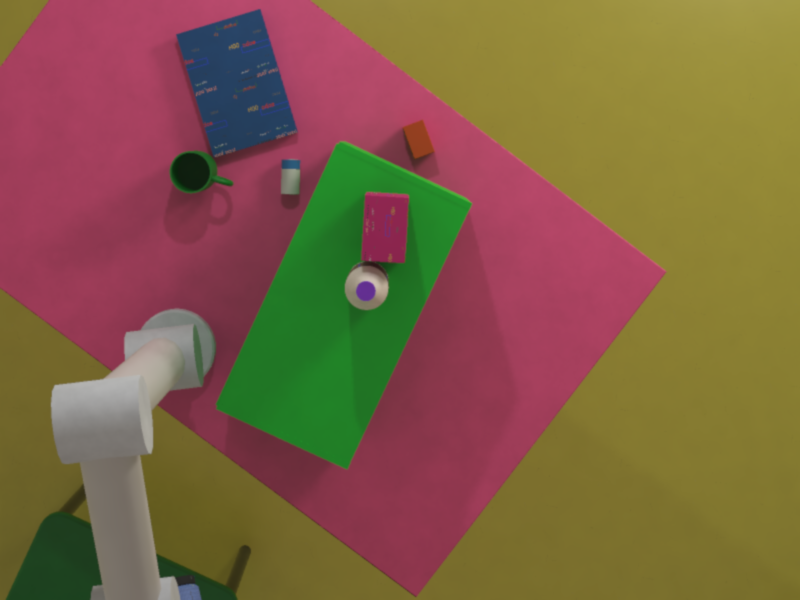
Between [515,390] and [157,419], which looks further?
[157,419]

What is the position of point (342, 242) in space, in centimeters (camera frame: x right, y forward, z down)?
(-9.3, 306.7, -9.3)

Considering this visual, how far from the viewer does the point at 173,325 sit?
132.32 inches

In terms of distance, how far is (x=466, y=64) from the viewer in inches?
166.60

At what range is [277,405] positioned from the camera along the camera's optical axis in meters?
3.090

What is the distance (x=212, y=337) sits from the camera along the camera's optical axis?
336.6cm

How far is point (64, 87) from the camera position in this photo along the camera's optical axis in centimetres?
336.0

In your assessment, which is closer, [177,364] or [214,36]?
[177,364]

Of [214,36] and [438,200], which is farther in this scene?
[214,36]

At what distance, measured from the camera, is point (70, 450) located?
250.4 centimetres

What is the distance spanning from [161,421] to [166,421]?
1.1 cm

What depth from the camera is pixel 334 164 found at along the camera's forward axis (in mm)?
3057

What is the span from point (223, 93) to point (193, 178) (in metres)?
0.162

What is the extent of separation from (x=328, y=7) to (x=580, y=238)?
3.637ft

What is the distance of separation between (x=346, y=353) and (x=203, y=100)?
1.871 feet

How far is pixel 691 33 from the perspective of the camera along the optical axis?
4.226m

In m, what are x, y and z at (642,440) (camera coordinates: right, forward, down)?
(0.552, 4.304, 0.320)
